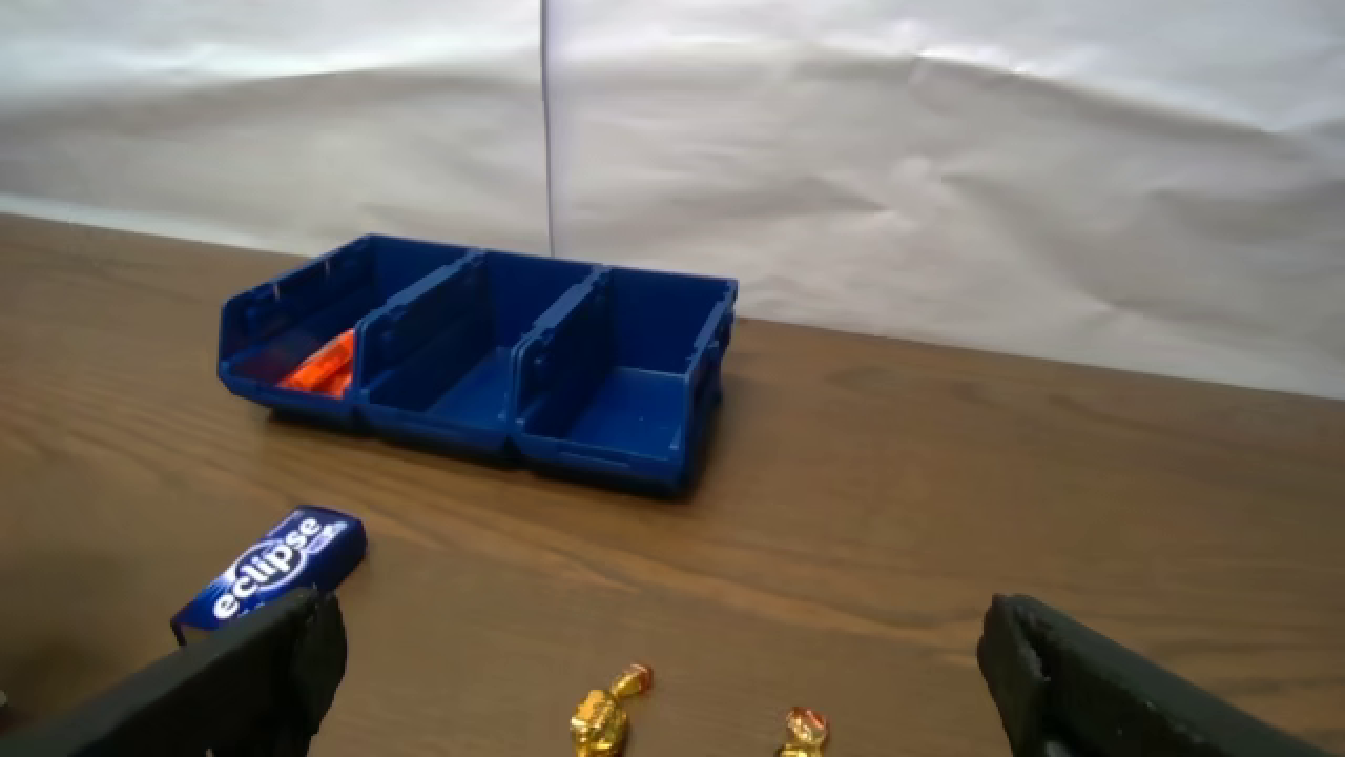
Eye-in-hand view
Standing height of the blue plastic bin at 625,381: 8.3 cm
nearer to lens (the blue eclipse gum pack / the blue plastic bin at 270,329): the blue eclipse gum pack
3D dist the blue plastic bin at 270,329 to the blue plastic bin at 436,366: 10.5 cm
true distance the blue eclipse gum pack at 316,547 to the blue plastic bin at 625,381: 24.3 cm
